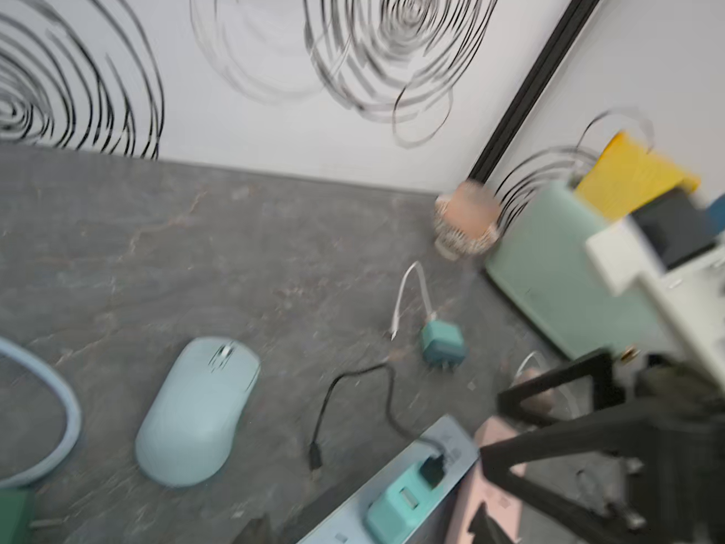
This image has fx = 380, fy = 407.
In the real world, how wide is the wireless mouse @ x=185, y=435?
5.5 centimetres
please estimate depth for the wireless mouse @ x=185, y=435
24.0 centimetres
